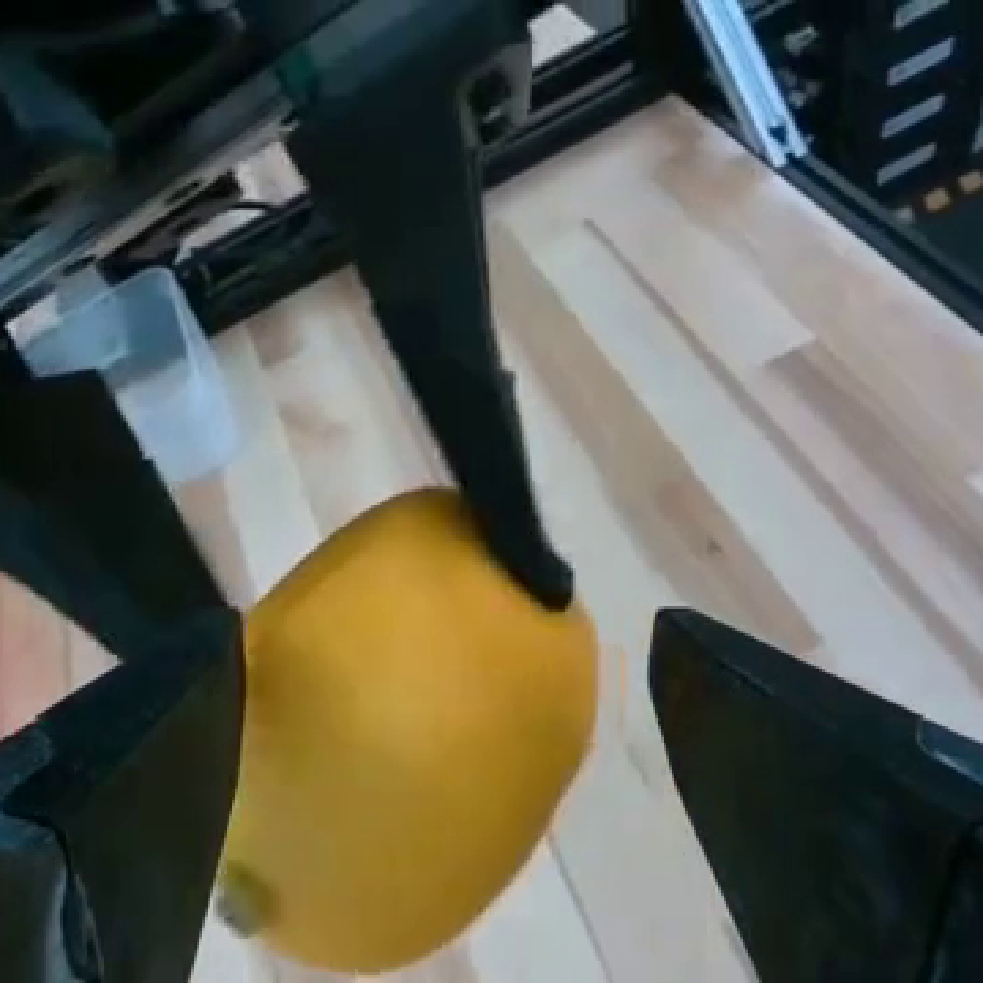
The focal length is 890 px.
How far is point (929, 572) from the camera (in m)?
0.348
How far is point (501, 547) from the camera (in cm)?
12.5
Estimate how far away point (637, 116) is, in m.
0.572
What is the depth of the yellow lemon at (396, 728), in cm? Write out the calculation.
True size ≈ 5.7 cm
Edges: (225, 913), (523, 593)
Size in pixels = √((523 - 225)² + (913 - 593)²) = 437 px
Distance from the camera = focal length × true size / size in pixels = 890 × 5.7 / 437 = 11.6 cm
